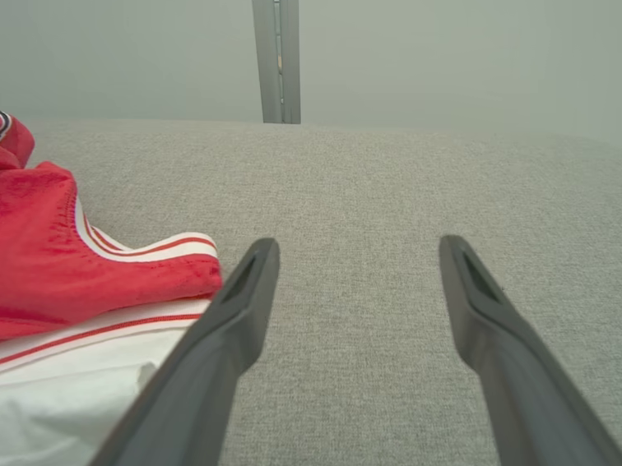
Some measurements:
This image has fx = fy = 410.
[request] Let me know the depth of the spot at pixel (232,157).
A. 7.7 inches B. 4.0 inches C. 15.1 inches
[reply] C
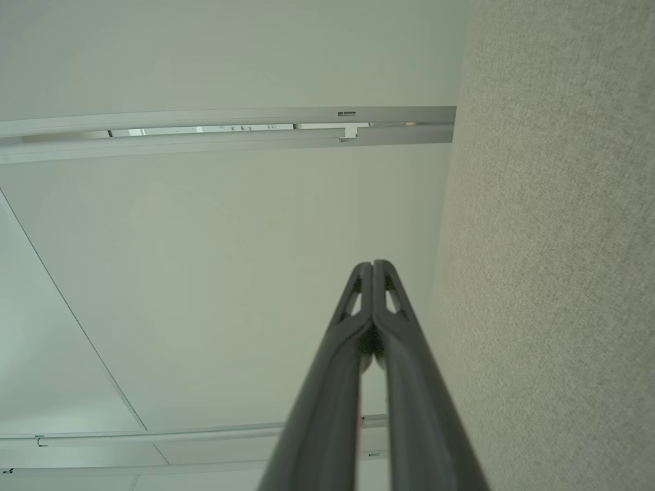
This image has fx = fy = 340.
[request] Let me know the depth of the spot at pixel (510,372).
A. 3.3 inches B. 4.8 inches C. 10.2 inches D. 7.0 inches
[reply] C
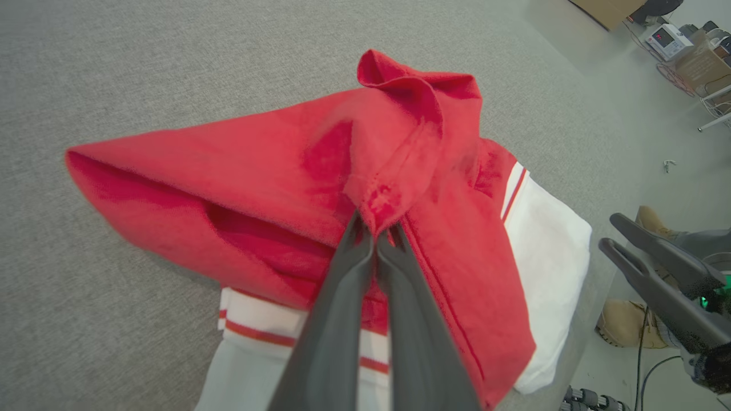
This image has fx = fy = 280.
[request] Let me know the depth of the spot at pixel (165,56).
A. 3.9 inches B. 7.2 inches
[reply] B
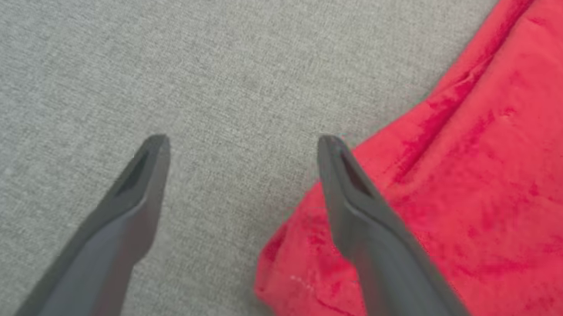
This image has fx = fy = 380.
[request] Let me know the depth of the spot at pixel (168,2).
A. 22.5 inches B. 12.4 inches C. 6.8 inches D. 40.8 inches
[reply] C
